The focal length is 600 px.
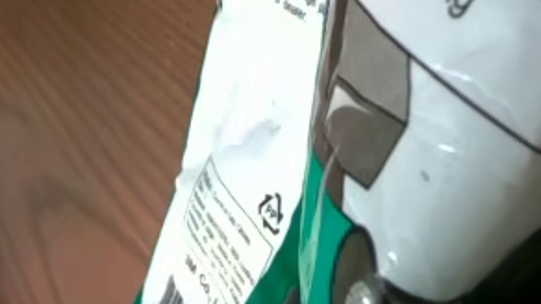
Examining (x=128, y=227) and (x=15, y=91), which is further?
(x=15, y=91)

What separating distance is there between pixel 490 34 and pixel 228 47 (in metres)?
0.092

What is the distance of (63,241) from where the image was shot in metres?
0.237

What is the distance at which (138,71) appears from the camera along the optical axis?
18.2 cm

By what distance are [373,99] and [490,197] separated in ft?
0.055

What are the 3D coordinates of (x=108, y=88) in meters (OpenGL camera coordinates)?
(-0.051, 0.021, -0.197)

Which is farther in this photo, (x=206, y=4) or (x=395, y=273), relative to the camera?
(x=206, y=4)

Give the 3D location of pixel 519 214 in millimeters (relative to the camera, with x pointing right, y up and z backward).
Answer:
(26, -6, -60)

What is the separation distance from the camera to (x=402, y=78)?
0.064 metres

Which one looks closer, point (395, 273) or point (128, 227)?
point (395, 273)

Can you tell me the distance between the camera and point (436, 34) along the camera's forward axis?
0.202 feet

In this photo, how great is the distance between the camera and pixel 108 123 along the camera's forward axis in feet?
0.656

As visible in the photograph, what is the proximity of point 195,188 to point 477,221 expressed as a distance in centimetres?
10.3

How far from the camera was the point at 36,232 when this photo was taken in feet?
0.849

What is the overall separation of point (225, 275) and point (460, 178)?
9.0 centimetres

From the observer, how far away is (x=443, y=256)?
0.063 meters

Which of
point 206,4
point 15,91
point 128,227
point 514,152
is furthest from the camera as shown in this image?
point 15,91

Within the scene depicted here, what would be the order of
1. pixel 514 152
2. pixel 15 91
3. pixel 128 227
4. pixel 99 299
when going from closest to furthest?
1. pixel 514 152
2. pixel 128 227
3. pixel 99 299
4. pixel 15 91

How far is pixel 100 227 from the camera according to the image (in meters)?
0.212

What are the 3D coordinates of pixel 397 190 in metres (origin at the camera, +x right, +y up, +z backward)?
(0.014, -0.004, -0.065)

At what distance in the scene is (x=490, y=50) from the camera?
58 millimetres

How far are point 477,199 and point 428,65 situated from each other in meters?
0.015
